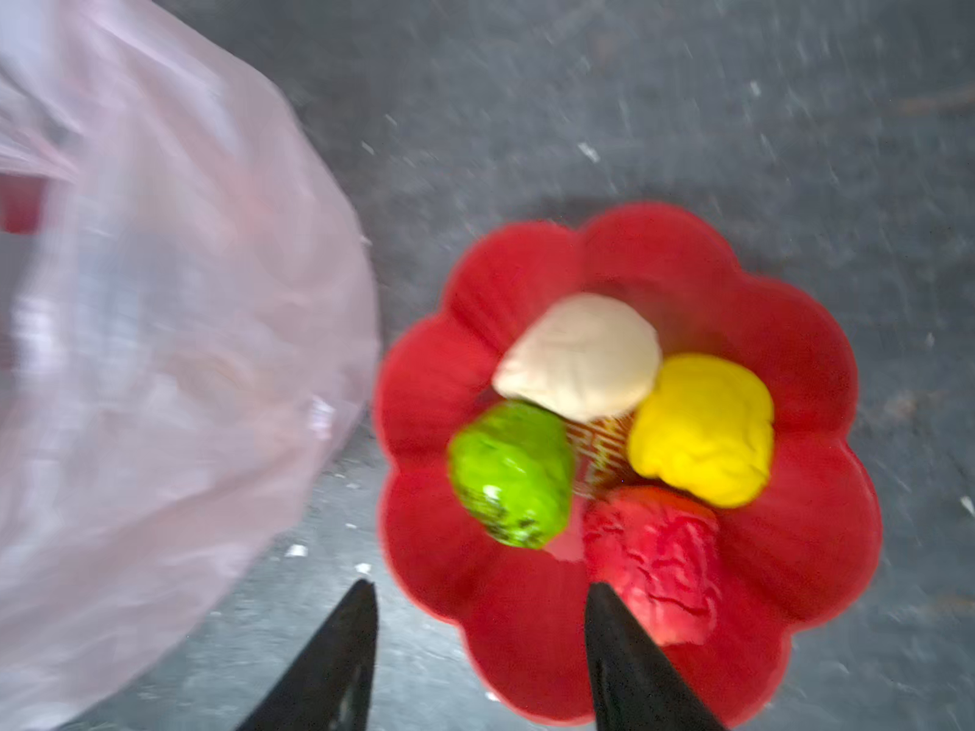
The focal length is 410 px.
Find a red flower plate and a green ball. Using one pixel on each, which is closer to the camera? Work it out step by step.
Red flower plate: pixel (493, 284), depth: about 25.0 cm
Green ball: pixel (510, 474), depth: about 19.9 cm
Compare the depths: 19.9 < 25.0
Closer: green ball
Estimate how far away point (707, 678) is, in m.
0.201
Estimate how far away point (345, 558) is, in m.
0.287
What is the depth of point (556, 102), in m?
0.289
